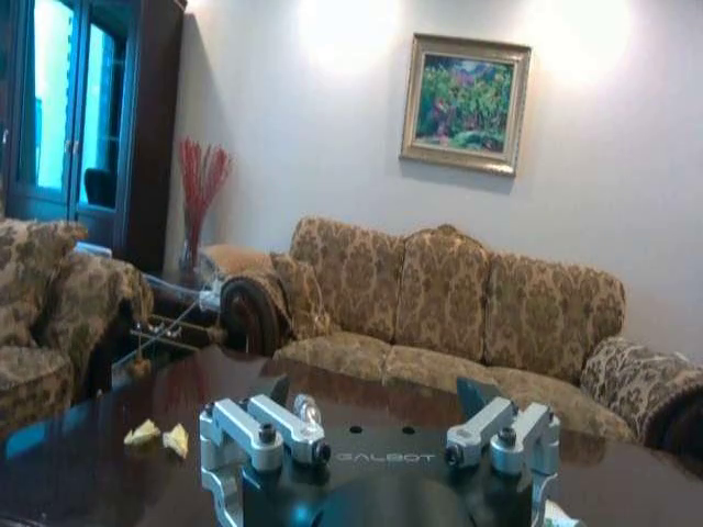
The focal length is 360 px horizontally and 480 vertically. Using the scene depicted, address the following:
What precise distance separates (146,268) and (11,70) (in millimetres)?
1370

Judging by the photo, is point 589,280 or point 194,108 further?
point 194,108

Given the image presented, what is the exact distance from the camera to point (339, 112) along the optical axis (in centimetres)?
256.4

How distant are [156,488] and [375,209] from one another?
2.101 m

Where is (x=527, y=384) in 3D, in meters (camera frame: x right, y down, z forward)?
(0.819, 0.431, 1.703)

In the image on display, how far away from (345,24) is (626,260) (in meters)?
2.224

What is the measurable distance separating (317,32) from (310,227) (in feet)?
3.667

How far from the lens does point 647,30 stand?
2.222m

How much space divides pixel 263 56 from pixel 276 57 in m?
0.105

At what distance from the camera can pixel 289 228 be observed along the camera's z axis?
262.9cm

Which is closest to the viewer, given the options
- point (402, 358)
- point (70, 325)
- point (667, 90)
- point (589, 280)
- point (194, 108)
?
point (70, 325)

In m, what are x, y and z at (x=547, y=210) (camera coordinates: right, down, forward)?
(1.250, -0.271, 2.331)

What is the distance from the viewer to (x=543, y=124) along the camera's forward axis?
7.650 ft

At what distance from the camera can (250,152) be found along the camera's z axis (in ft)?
8.791

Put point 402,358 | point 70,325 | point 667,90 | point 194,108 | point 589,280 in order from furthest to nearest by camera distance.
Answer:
point 194,108, point 667,90, point 589,280, point 402,358, point 70,325

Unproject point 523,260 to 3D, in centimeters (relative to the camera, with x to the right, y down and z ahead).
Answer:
(99.0, -2.1, 211.7)

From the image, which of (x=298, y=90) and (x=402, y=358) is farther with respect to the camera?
(x=298, y=90)

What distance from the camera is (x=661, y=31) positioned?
2.209 meters

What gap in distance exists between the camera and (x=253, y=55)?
8.752 ft

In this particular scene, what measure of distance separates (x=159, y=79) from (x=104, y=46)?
0.361 meters

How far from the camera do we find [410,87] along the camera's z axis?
8.030ft

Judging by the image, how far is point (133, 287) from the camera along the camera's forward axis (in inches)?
54.20

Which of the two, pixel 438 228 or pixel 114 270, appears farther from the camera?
pixel 438 228
